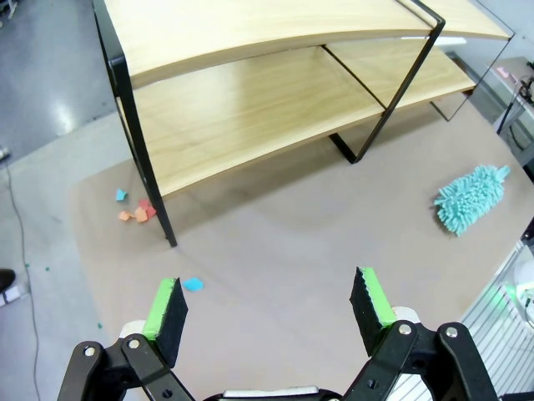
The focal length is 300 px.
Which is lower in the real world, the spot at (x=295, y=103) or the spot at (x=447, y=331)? the spot at (x=295, y=103)
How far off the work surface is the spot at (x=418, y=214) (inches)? roughly 0.0 inches
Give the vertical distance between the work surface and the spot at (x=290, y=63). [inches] roughly 6.4 inches
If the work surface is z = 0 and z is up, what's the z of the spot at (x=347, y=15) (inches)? roughly 13.6 inches
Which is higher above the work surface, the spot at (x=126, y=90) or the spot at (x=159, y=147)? the spot at (x=126, y=90)
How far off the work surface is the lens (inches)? roughly 19.1 inches
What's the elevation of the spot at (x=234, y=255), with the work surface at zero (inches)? roughly 0.0 inches
